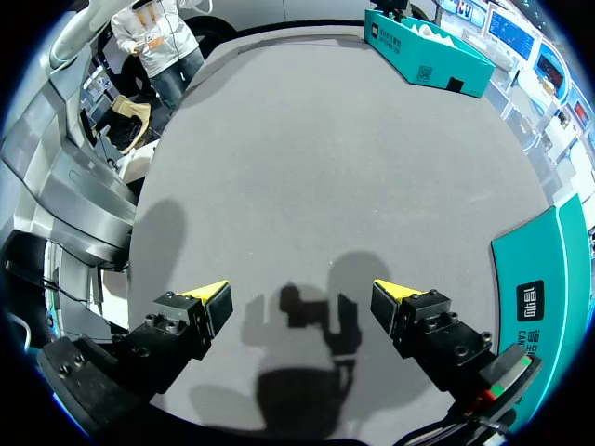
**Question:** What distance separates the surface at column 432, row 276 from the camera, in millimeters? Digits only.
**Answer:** 200

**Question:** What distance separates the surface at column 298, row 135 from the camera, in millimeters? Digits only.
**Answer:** 305

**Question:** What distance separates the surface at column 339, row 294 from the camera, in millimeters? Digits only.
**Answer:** 209

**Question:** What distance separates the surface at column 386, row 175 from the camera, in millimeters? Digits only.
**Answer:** 261

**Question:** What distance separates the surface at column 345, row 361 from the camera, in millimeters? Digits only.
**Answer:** 175

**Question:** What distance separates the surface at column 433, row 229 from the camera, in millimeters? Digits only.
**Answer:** 222

